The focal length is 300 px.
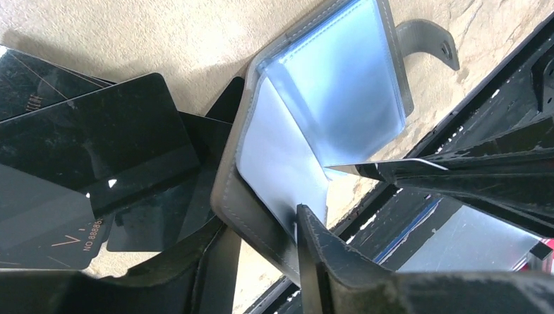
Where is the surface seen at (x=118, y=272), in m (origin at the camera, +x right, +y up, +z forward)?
(-0.091, -0.066, 0.173)

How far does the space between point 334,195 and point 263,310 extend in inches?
4.96

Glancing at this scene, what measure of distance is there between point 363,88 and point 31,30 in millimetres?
150

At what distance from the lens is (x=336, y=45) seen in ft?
0.50

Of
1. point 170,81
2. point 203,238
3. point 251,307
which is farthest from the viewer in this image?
point 251,307

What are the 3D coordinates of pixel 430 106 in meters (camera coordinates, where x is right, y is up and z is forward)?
(0.119, 0.039, 0.231)

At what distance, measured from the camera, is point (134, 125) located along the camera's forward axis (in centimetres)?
12.5

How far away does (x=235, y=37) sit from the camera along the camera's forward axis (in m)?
0.14

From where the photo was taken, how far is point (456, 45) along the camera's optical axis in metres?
0.21

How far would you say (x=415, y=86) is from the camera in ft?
0.70

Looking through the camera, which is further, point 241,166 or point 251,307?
point 251,307

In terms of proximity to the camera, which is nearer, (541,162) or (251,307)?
(541,162)

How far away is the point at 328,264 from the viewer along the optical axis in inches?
2.89

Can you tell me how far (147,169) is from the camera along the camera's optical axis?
137 mm

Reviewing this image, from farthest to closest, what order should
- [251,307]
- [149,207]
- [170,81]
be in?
[251,307]
[149,207]
[170,81]

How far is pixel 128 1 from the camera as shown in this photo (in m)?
0.12

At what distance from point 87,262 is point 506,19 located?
31.7 centimetres

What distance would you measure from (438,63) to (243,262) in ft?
0.66

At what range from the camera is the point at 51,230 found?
0.431ft

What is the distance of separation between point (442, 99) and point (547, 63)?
0.398ft

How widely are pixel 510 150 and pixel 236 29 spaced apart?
0.414 ft

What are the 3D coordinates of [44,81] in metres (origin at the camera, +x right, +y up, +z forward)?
(-0.081, 0.026, 0.106)

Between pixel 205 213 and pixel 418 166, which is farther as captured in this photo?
pixel 205 213
